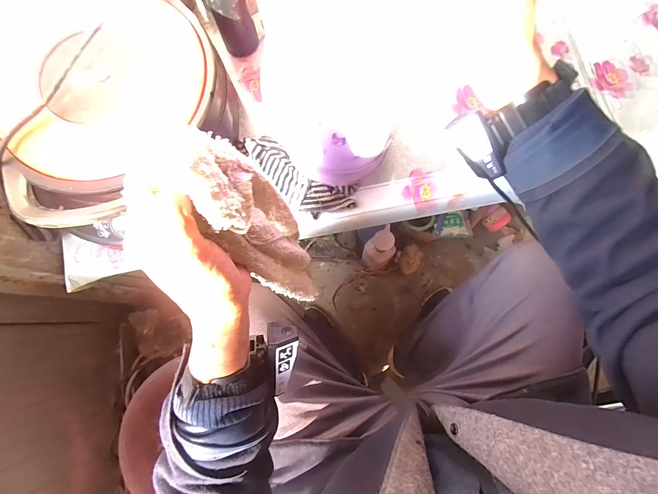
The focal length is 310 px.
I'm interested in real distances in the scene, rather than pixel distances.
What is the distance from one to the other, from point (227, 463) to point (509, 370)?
392 mm

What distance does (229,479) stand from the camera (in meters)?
0.258

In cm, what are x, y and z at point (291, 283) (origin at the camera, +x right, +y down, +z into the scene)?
(-4.6, 4.5, 38.1)

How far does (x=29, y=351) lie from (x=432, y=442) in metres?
0.736

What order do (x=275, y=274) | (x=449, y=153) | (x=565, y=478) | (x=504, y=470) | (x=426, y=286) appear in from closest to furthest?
(x=565, y=478), (x=504, y=470), (x=275, y=274), (x=449, y=153), (x=426, y=286)

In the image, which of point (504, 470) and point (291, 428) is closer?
point (504, 470)

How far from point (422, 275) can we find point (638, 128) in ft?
1.751

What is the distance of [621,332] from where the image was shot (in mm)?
254

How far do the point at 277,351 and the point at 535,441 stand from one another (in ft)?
0.655

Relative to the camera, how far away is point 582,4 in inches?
22.26

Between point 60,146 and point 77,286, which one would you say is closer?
point 60,146

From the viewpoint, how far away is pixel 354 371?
2.427 feet

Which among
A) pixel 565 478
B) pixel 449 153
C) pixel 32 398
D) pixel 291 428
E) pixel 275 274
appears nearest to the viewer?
pixel 565 478

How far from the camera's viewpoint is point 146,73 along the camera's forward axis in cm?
44.9

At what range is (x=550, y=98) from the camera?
0.843ft

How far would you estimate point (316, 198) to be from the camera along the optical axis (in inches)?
20.02

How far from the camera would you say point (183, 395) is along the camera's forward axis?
9.88 inches

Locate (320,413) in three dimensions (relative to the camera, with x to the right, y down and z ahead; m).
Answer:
(-0.012, 0.236, 0.438)

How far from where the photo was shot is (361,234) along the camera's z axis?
0.884m

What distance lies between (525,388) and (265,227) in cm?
41.4

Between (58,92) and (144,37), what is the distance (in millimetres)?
142

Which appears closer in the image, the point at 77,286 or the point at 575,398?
the point at 575,398

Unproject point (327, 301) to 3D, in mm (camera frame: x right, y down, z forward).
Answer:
(-4, 156, 888)
